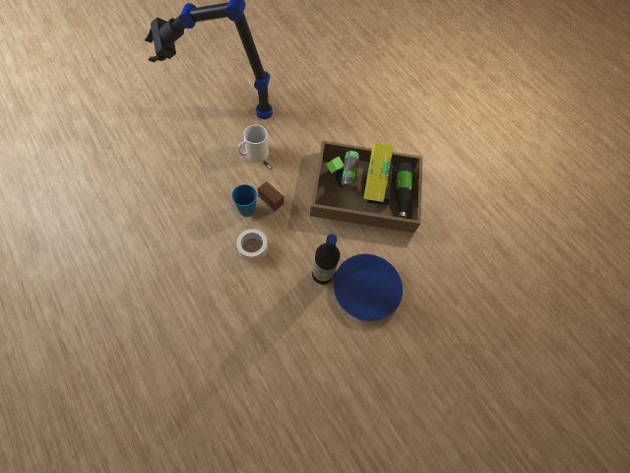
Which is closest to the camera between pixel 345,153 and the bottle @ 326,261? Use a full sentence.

In this photo, of pixel 345,153 and the bottle @ 326,261, the one closer to the camera is the bottle @ 326,261.

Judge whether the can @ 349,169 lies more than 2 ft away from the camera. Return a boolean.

true

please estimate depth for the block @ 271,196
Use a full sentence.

In camera coordinates, the block @ 271,196 has a depth of 4.6 ft.

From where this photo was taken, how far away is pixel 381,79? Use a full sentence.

The camera depth at pixel 381,79 is 5.8 ft.

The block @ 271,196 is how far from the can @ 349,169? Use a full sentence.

The can @ 349,169 and the block @ 271,196 are 1.0 ft apart.

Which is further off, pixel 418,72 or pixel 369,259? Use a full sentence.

Looking at pixel 418,72 and pixel 369,259, the one further back is pixel 418,72.

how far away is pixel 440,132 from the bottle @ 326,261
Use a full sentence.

The distance separating the bottle @ 326,261 and pixel 440,132 is roughly 2.9 ft.

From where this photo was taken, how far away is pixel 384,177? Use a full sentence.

The estimated depth of pixel 384,177 from the camera is 4.5 ft.

